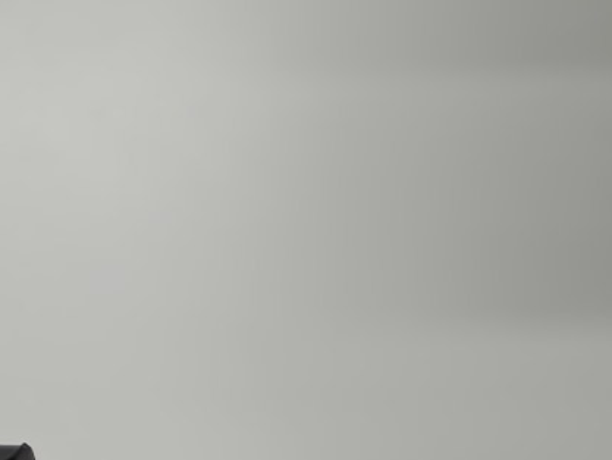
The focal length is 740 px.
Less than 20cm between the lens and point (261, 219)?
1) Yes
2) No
2
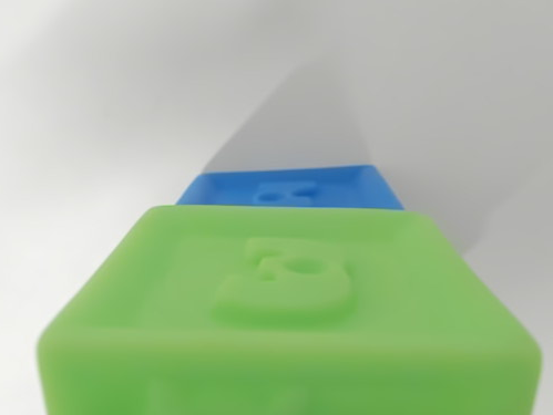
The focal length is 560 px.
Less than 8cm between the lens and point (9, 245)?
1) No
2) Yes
1
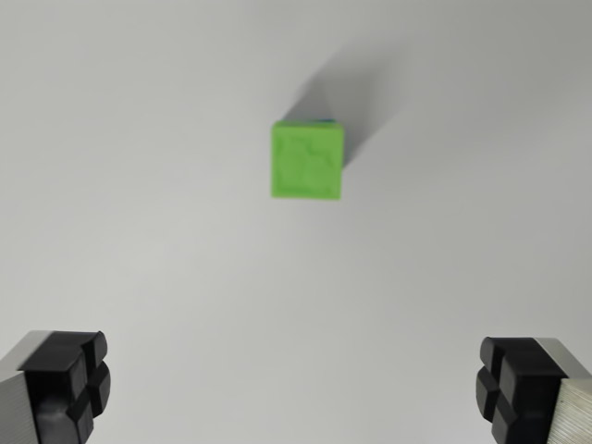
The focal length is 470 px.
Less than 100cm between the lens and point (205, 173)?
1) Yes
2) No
1
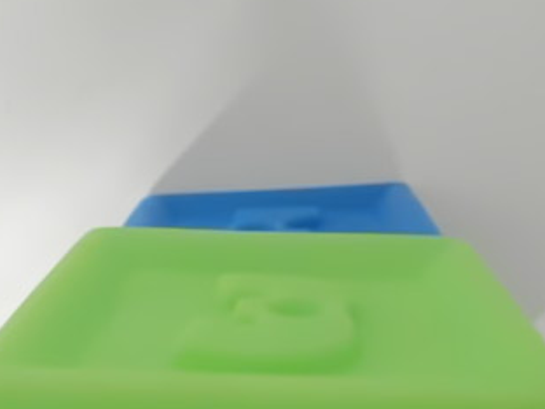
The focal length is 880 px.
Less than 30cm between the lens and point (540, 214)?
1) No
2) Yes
2
